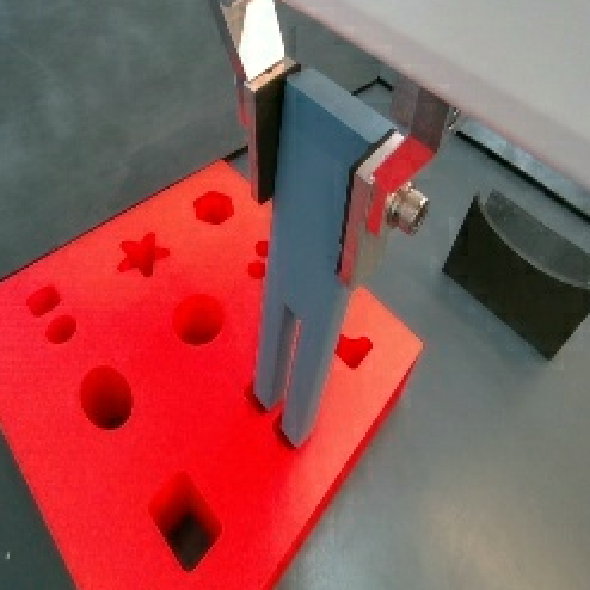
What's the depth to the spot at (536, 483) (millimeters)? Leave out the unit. 284
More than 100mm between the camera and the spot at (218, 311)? Yes.
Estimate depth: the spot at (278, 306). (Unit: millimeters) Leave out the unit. 175
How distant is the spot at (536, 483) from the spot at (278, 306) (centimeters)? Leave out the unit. 24.3
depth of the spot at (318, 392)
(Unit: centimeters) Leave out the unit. 18.5
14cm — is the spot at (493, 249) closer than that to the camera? No.
